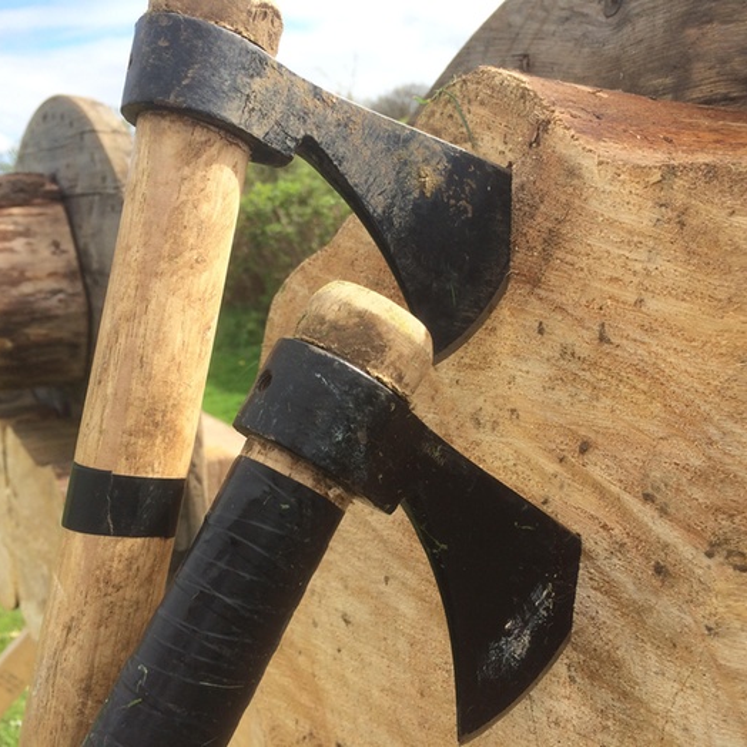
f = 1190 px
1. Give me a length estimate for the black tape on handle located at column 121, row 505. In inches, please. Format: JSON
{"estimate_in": 1.5}
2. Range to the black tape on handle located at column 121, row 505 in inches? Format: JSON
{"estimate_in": 15.1}
